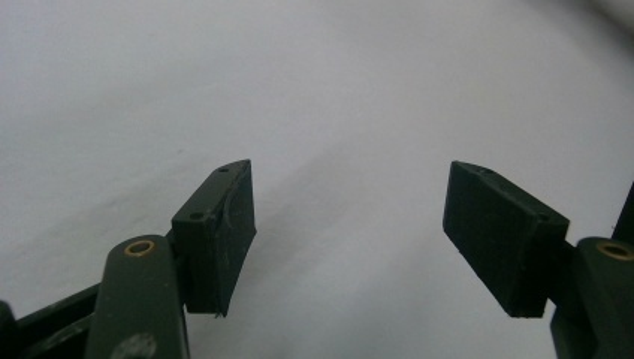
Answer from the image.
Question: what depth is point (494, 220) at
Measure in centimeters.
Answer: I'd say 8.2 cm.

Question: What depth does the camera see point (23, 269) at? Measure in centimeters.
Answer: 10.6 cm, roughly.

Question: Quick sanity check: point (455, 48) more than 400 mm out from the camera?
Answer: No.

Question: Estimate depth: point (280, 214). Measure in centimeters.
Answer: Close to 14.2 cm.

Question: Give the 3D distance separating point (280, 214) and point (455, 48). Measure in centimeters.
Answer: It comes to 18.6 cm.

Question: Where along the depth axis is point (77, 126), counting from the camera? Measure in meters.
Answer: It's roughly 0.131 m from the lens.

